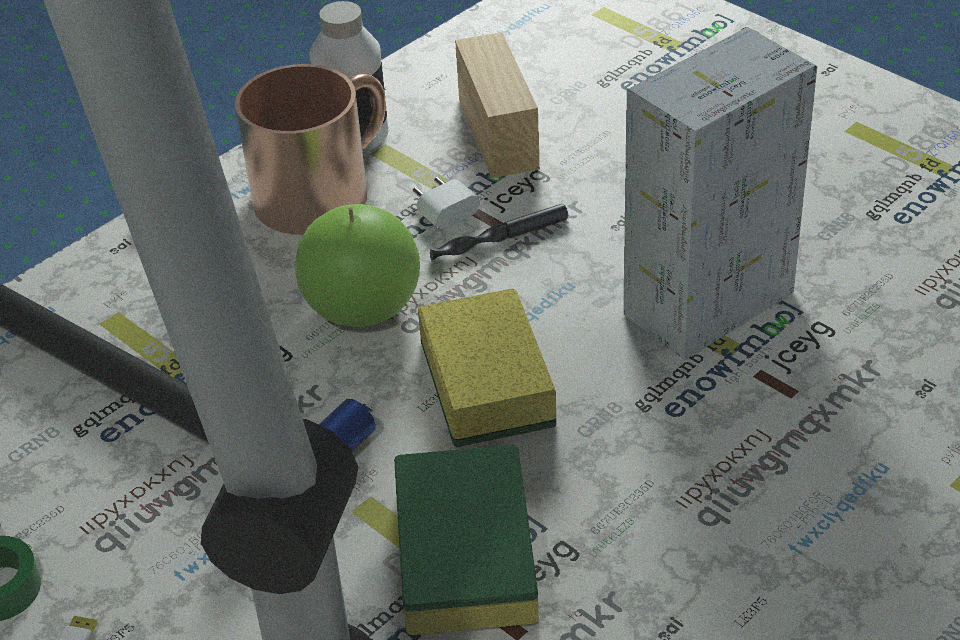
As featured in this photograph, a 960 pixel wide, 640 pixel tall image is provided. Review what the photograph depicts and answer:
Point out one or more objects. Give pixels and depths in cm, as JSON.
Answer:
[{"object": "block", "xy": [498, 105], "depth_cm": 121.6}]

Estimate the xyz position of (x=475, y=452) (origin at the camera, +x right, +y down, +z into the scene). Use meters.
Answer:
(-0.003, 0.079, 1.002)

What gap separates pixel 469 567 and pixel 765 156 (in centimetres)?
31.0

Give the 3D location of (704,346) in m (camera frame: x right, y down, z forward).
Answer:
(0.146, 0.017, 1.097)

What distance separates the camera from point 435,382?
42.28 inches

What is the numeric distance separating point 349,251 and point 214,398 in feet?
1.203

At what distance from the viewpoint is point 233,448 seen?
0.740 m

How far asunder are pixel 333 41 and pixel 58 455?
36.6 cm

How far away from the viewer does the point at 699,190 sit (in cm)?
100.1

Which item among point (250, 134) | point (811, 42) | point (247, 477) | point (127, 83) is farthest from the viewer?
point (811, 42)

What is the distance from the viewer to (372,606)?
37.61 inches

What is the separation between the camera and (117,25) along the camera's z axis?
1.977 feet

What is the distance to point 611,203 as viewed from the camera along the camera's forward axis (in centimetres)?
121.4

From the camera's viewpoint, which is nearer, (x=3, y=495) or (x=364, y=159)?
(x=3, y=495)

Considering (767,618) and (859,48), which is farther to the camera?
(859,48)

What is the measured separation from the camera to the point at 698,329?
1.082 m

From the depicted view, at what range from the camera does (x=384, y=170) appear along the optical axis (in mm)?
1256

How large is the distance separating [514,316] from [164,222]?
45.0 cm
